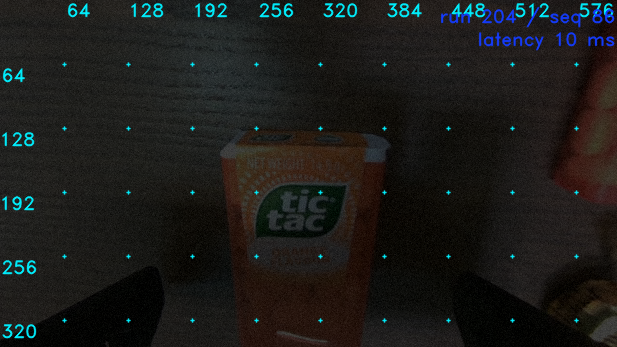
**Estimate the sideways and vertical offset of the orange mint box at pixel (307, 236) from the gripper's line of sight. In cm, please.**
I'd say 0.2 cm right and 2.7 cm up.

